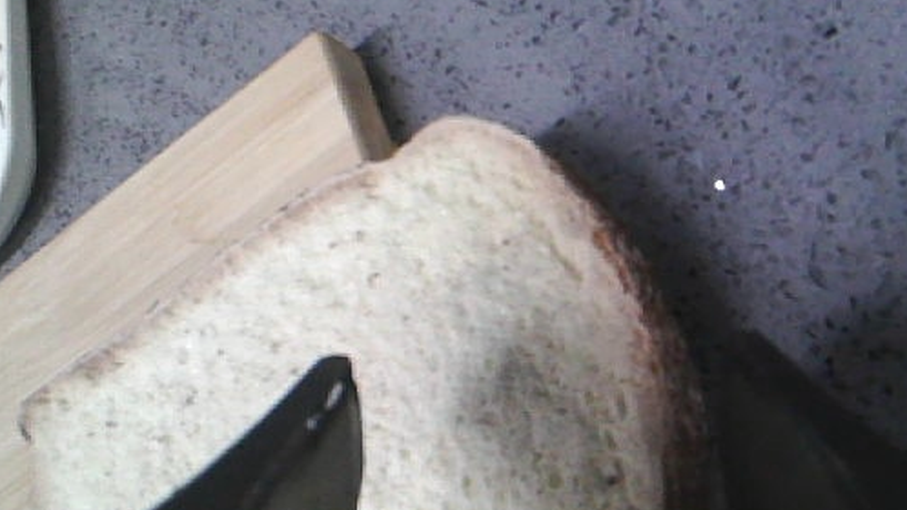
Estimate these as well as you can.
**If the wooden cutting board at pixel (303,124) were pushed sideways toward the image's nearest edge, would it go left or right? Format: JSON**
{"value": "left"}

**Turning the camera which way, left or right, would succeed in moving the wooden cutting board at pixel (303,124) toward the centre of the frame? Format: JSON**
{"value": "left"}

